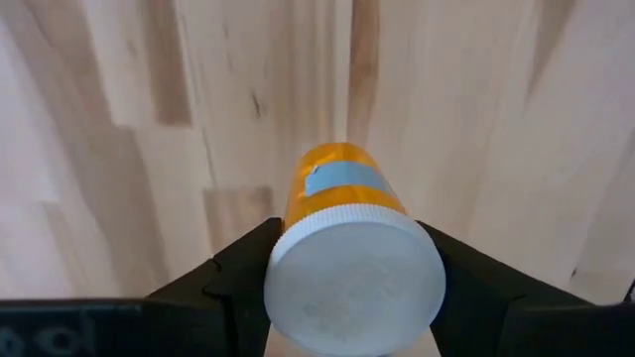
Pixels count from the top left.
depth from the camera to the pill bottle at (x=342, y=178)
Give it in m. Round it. 0.09 m
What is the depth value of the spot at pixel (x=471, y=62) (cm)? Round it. 18 cm
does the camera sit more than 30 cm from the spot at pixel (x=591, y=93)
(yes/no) No
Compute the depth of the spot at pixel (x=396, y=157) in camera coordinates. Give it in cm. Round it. 20 cm
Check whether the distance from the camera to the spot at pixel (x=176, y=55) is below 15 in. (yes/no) Yes
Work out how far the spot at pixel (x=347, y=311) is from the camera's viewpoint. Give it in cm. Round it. 8 cm
